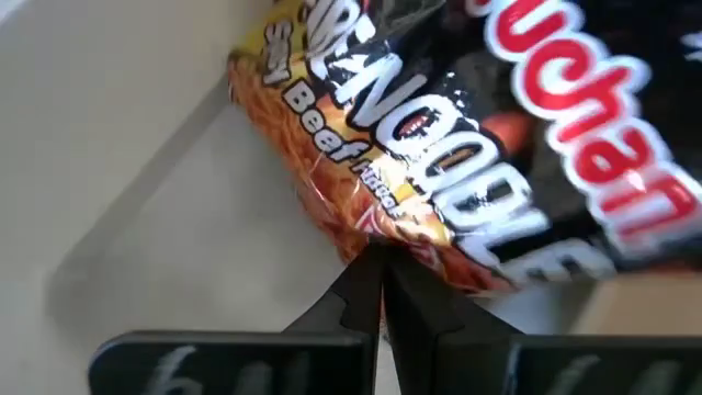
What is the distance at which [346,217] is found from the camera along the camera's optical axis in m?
0.095

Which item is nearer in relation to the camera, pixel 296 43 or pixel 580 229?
pixel 580 229

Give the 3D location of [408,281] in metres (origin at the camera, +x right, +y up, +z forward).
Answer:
(0.012, -0.018, 0.080)

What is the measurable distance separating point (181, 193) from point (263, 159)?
1.23 inches

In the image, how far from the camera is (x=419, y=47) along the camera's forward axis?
81mm

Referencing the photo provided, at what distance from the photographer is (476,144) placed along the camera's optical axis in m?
0.079

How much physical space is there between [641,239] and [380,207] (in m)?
0.055

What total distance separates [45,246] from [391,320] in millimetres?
107

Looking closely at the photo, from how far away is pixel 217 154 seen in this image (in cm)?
12.9

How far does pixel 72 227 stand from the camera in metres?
0.113

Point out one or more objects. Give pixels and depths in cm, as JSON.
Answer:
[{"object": "dark brown packet", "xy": [461, 144], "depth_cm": 8.1}]

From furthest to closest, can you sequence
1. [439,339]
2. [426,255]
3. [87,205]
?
[87,205], [426,255], [439,339]

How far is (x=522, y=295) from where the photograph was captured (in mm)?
145

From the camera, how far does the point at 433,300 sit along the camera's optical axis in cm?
7.0

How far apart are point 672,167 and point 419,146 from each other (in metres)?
0.048

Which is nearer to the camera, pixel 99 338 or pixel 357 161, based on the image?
pixel 357 161

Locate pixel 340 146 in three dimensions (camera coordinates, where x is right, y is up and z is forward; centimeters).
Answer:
(-0.3, 1.4, 9.2)

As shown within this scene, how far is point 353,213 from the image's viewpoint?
0.308 ft
